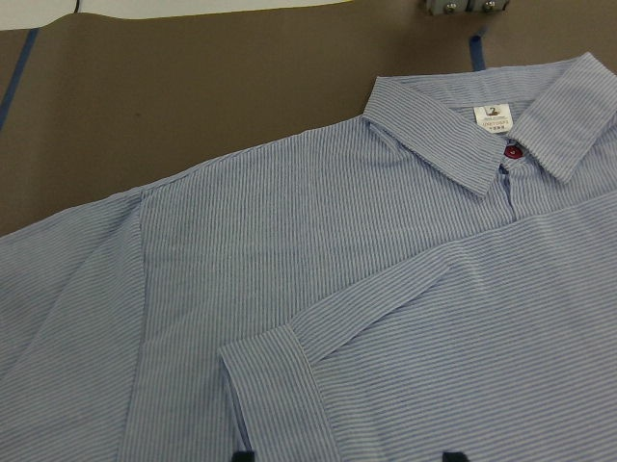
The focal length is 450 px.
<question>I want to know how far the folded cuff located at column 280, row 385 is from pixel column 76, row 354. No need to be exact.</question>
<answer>Roughly 0.13 metres.</answer>
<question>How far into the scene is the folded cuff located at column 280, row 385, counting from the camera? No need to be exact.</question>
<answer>Roughly 0.26 metres.</answer>
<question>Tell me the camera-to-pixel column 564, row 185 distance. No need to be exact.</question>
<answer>Roughly 0.31 metres.</answer>
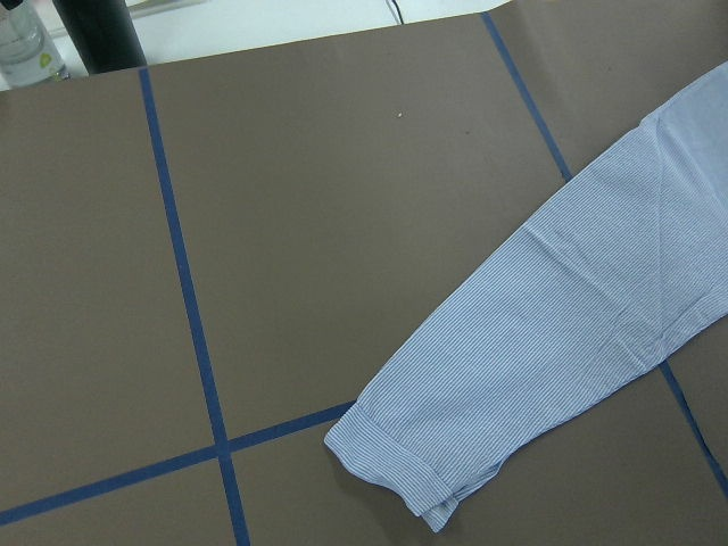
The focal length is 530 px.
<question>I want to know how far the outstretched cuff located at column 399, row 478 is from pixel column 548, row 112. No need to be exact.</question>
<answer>Roughly 0.42 metres.</answer>
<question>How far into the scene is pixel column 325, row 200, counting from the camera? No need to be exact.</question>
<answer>Roughly 0.52 metres.</answer>
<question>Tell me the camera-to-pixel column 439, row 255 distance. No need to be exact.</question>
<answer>Roughly 0.51 metres.</answer>
